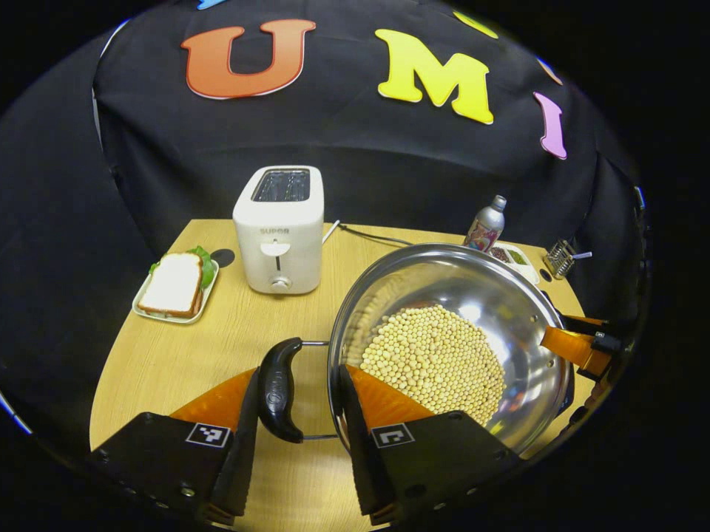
<question>Find the depth of the spot at <188, 227>. A rough figure will do.</question>
<answer>0.46 m</answer>
<question>If I'm looking through this camera, how far away is the spot at <436, 194>? A rough figure will do.</question>
<answer>0.64 m</answer>
<question>If I'm looking through this camera, how far away is the spot at <373, 158>? A rough figure will do.</question>
<answer>0.55 m</answer>
<question>Is the spot at <275, 264> further back in the scene than the spot at <366, 120>?</question>
<answer>No</answer>
<question>How far is it from the spot at <436, 194> over to the spot at <275, 264>? A rough figure will do.</question>
<answer>0.54 m</answer>
